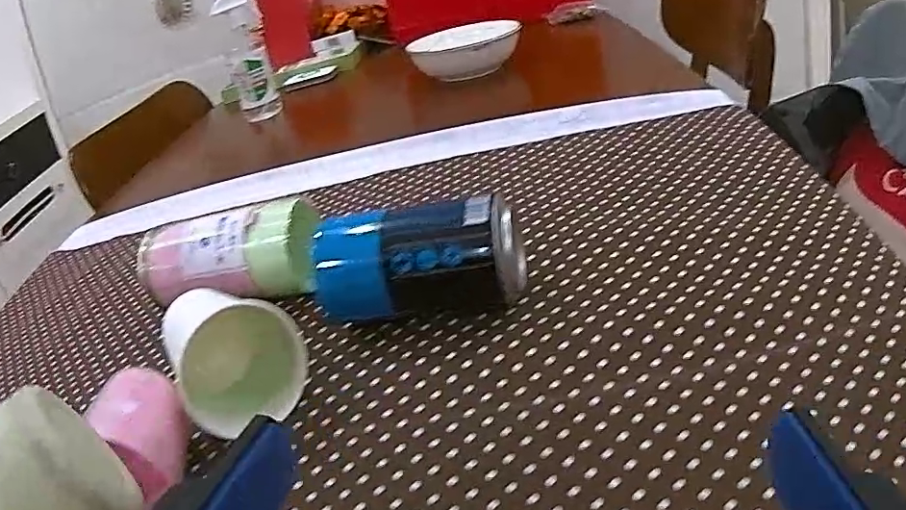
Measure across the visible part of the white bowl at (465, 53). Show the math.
Actual span ≈ 14.7 cm
Edges: (416, 63), (517, 40)
Apparent span = √((517 − 416)² + (63 − 40)²) = 104 px
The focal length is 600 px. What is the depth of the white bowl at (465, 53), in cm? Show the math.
Depth = focal length × actual span / apparent span = 600 × 14.7 / 104 = 84.8 cm
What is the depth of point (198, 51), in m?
1.264
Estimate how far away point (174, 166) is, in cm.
75.7
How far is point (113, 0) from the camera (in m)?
1.157
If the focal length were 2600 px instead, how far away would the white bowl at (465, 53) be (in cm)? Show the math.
Depth = focal length × actual span / apparent span = 2600 × 14.7 / 104 = 367.5 cm
